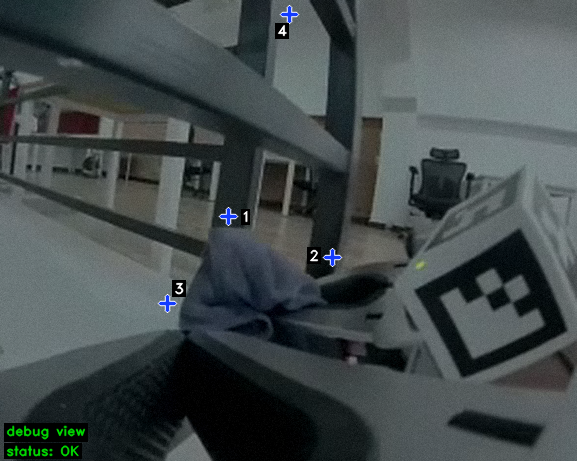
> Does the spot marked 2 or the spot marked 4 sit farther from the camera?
spot marked 4
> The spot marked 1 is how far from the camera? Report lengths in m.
0.489
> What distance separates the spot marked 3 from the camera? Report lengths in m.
0.585
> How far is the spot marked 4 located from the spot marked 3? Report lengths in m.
5.113
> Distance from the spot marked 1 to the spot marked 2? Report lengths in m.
0.177
